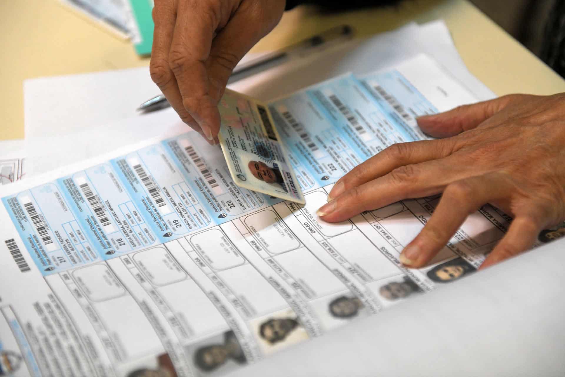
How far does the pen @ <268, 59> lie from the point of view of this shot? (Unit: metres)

Looking through the camera, the pen @ <268, 59> is about 0.392 m away.

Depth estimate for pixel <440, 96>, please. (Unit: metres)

Measured from the camera, pixel <440, 96> is 0.370 m away.

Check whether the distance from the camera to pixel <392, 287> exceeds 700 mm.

Nope

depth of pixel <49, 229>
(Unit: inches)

The z-distance from the camera to pixel <49, 229> is 11.9 in.

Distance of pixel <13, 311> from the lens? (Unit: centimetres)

The estimated depth of pixel <13, 311> from the camera is 27.3 cm.

